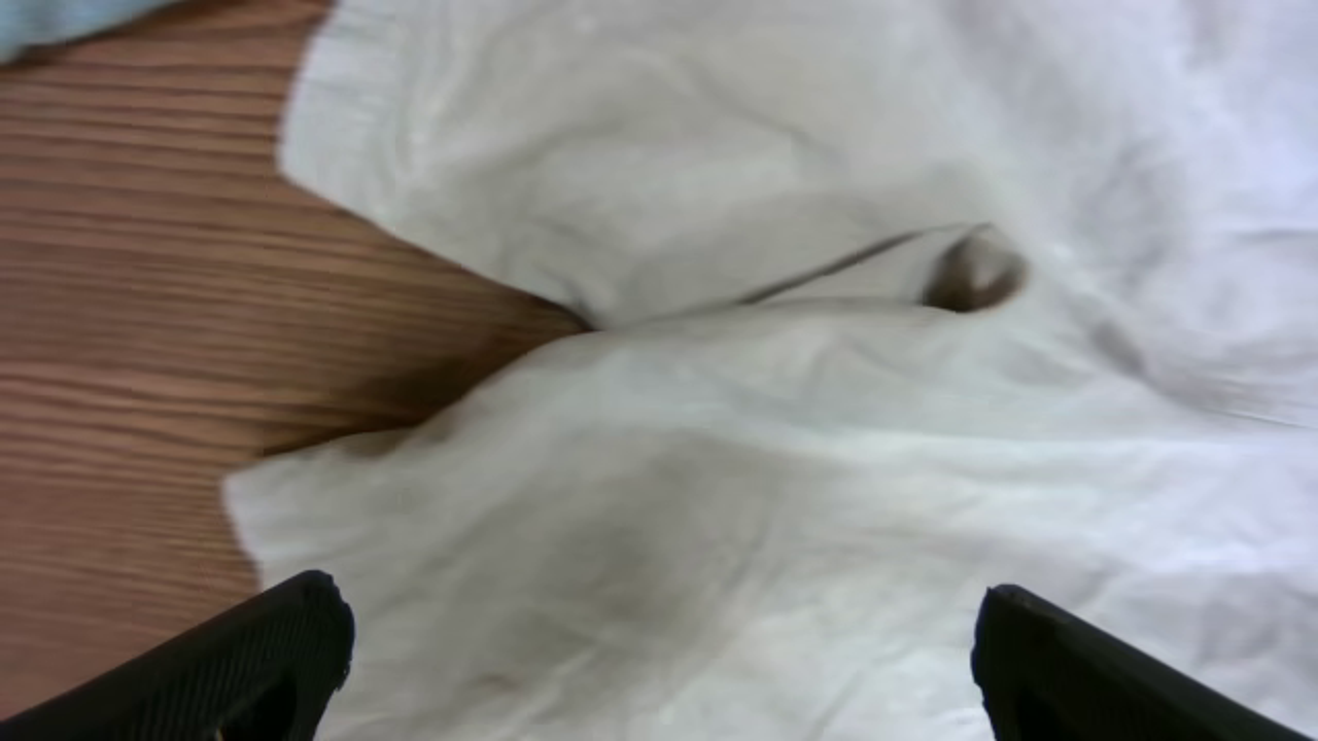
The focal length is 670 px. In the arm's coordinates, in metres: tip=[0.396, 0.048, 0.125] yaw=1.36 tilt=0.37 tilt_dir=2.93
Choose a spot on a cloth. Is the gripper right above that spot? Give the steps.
Cloth: pixel (783, 474)
Spot straight below the gripper: (657, 437)
Error right in the image: about 0.044 m
Error up in the image: about -0.012 m
Image right, in the arm's axes = (cos(yaw), sin(yaw)) = (cos(1.36), sin(1.36)) = (0.209, 0.978)
Image up, in the arm's axes = (-sin(yaw), cos(yaw)) = (-0.978, 0.209)
Move = error right * image right + error up * image up = 0.044 * (0.209, 0.978) + (-0.012) * (-0.978, 0.209) = (0.021, 0.041) m
Target = tip + move = (0.396, 0.048) + (0.021, 0.041) = (0.417, 0.089) m
Length of the move = sqrt(0.021^2 + 0.041^2) = 0.046 m
Lined up (within 0.02 m)? 0.046 >= 0.02, so no
